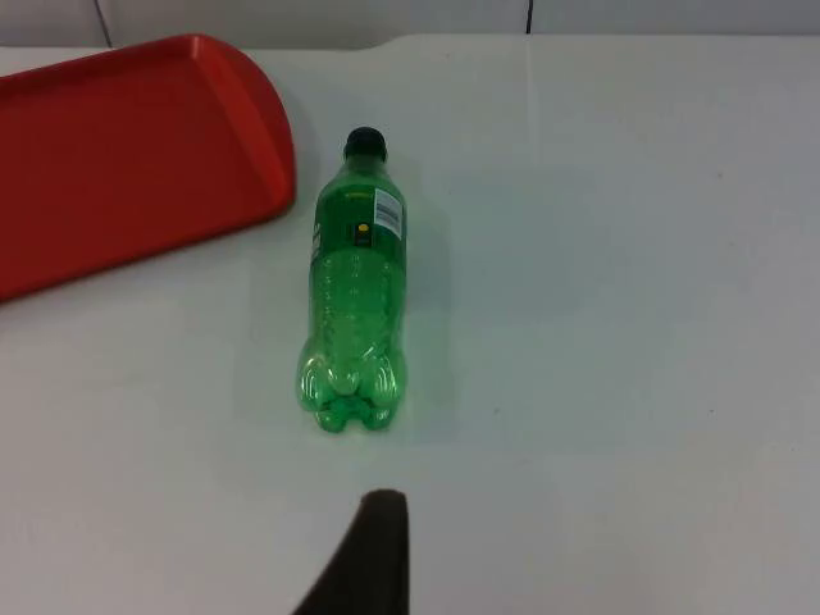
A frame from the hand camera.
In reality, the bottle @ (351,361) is 5.8 centimeters wide.
